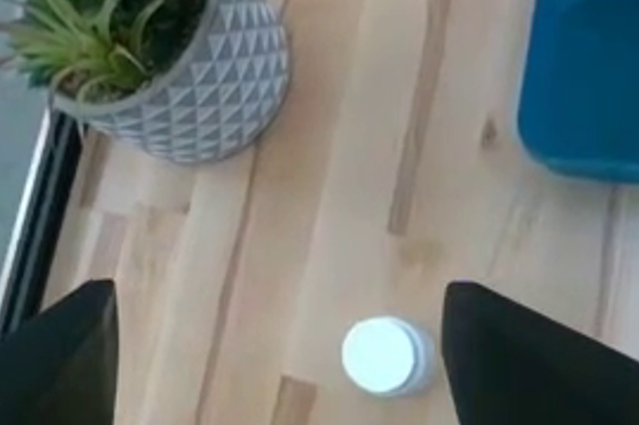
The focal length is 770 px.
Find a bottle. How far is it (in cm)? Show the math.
Pixel: (383, 357)
Endpoints: (388, 316), (388, 397)
Apparent size = 397 - 316 = 81 px
Real size ~ 3.9 cm
Distance from the camera = focal length * real size / apparent size = 770 * 3.9 / 81 = 37.1 cm
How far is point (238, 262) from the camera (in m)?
0.497
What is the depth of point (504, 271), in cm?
43.1
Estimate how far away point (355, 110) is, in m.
0.487
